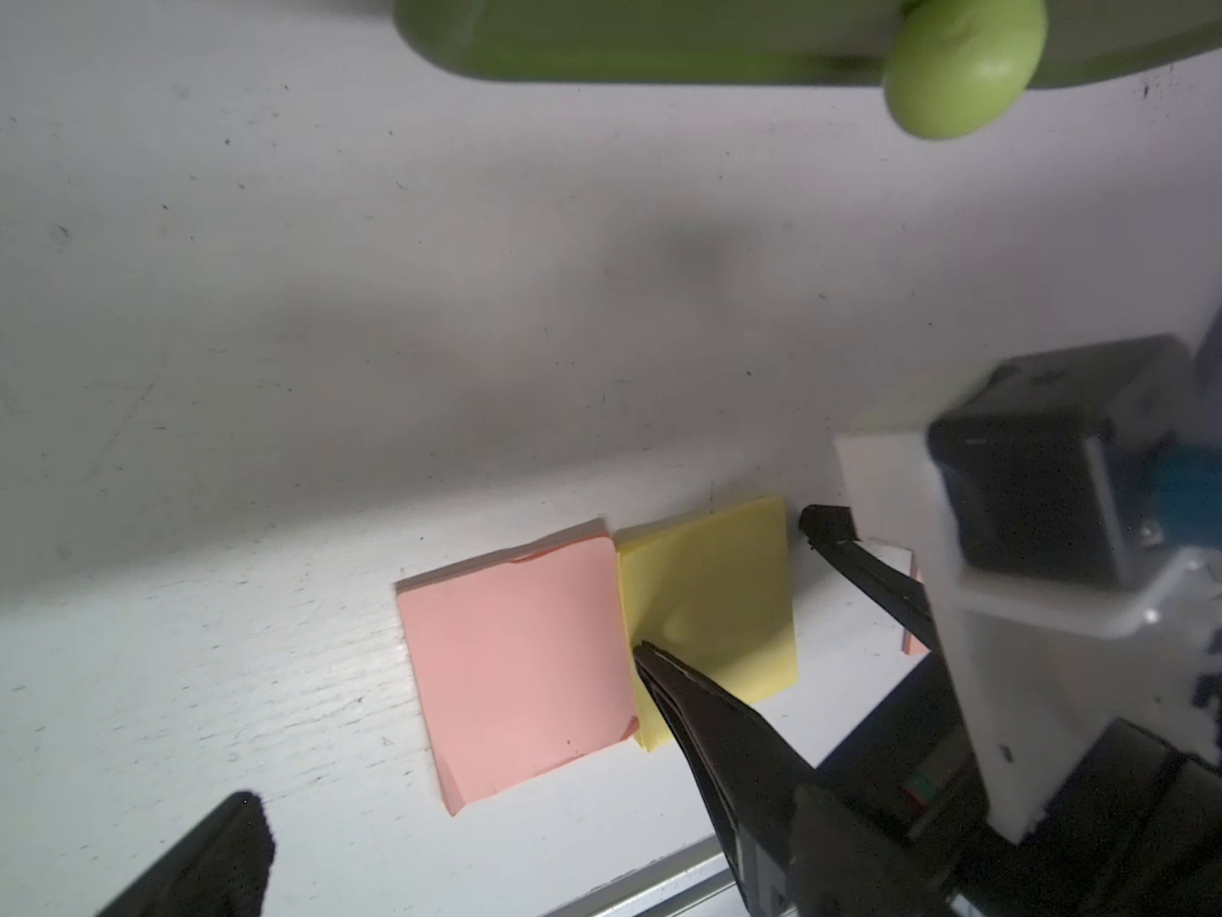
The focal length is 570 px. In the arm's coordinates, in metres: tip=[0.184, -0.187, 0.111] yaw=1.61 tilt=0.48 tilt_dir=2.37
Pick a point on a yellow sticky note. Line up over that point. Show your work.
Yellow sticky note: at (702, 572)
Where the gripper would land: (438, 617)
Error right in the picture ≈ 0.104 m
Error up in the picture ≈ 0.005 m
Picture right, in the arm's axes = (cos(yaw), sin(yaw)) = (cos(1.61), sin(1.61)) = (-0.039, 0.999)
Picture up, in the arm's axes = (-sin(yaw), cos(yaw)) = (-0.999, -0.039)
Move = error right × picture right + error up × picture up = 0.104 × (-0.039, 0.999) + 0.005 × (-0.999, -0.039) = (-0.009, 0.104) m
New position = tip + move = (0.184, -0.187) + (-0.009, 0.104) = (0.175, -0.083) m
Distance to move = √((-0.009)² + 0.104²) = 0.104 m
Lined up already (within 0.02 m)? 0.104 ≥ 0.02, so no
